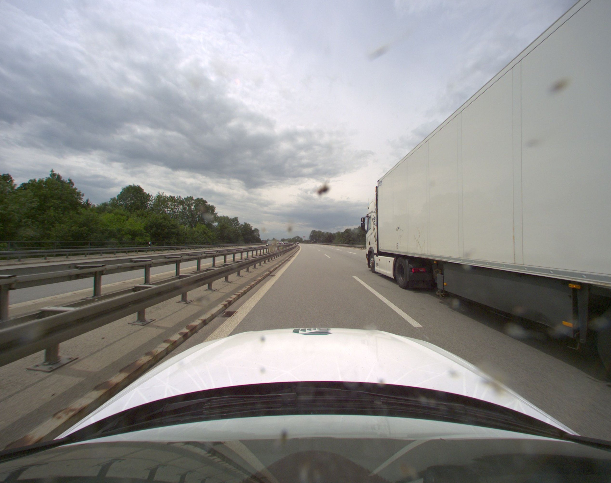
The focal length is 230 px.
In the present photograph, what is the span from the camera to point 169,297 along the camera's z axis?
4.10 meters

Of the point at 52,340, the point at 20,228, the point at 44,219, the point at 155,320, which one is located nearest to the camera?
the point at 52,340

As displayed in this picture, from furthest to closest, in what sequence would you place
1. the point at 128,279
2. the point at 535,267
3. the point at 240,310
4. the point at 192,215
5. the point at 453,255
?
the point at 192,215 → the point at 128,279 → the point at 240,310 → the point at 453,255 → the point at 535,267

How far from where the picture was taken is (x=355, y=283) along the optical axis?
27.7ft

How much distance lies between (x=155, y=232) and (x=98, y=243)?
9.17 m

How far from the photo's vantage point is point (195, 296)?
19.1 feet

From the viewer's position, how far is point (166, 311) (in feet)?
15.0

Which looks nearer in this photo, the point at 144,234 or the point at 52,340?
the point at 52,340

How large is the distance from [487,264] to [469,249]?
1.72 ft

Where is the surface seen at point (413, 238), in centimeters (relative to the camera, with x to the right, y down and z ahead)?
(300, -8, 640)

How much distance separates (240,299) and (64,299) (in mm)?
3354

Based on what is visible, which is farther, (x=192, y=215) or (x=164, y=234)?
(x=192, y=215)

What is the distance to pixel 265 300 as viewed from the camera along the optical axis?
619 centimetres

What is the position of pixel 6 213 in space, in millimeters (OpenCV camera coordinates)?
(-35185, -3265, 27994)

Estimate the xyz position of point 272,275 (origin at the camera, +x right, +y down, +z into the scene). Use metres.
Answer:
(-1.52, 1.56, 11.03)

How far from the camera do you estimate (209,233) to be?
65.5 metres

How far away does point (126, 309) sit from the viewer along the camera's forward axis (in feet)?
10.4

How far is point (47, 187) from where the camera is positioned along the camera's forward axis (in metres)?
41.4

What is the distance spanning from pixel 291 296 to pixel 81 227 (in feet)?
135

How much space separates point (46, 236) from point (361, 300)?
47.8 meters

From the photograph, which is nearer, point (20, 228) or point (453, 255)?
point (453, 255)

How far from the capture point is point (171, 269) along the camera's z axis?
9.65 metres

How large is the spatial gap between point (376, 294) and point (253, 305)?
11.1ft
